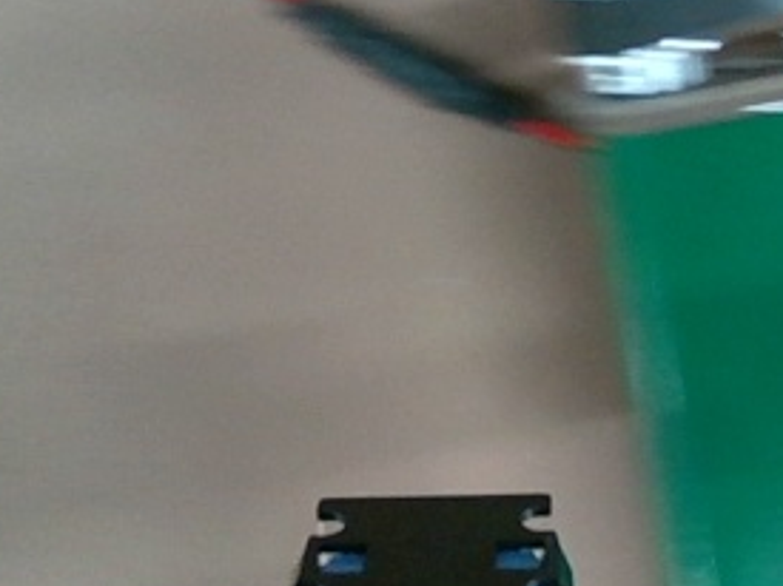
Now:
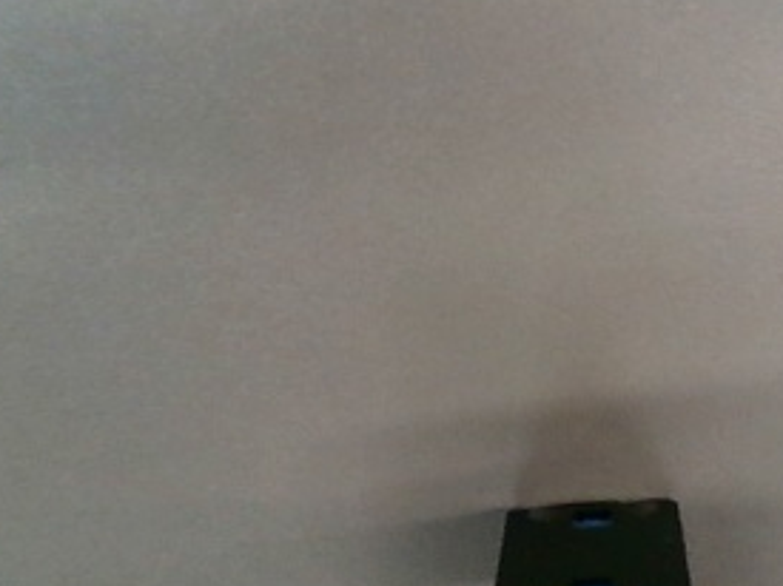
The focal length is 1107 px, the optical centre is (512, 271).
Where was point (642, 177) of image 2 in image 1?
out of view
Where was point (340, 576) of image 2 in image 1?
out of view
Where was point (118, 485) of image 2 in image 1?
out of view
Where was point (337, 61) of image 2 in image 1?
out of view
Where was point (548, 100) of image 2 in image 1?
out of view
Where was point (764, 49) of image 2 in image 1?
out of view
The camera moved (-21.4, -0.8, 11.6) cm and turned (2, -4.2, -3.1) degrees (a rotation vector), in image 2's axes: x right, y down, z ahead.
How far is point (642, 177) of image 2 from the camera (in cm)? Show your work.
Same point in image 1: out of view, so can't triangulate
Depth by eye ~ 16.3 cm
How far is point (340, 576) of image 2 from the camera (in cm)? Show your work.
Same point in image 1: out of view, so can't triangulate
Depth by eye ~ 19.3 cm
